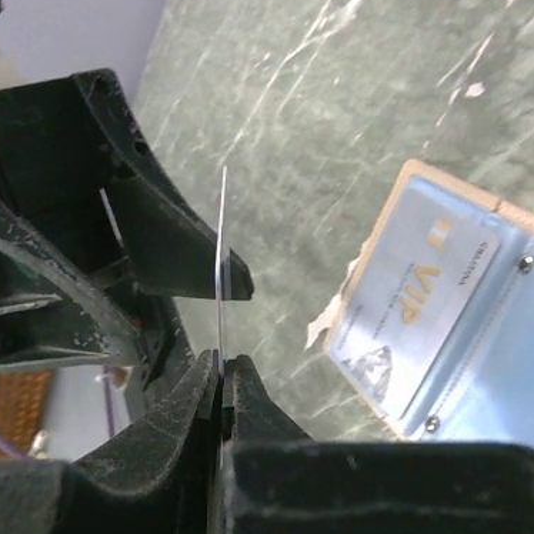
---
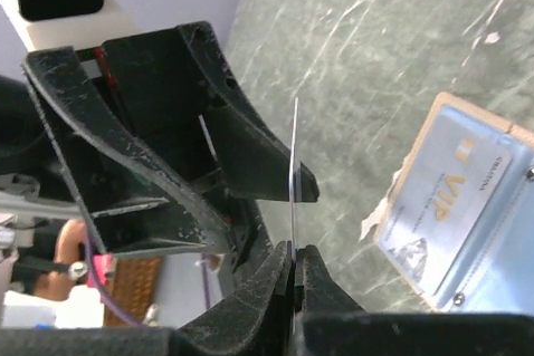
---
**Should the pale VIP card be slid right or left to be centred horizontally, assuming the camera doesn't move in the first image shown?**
left

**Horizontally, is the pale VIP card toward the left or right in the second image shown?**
right

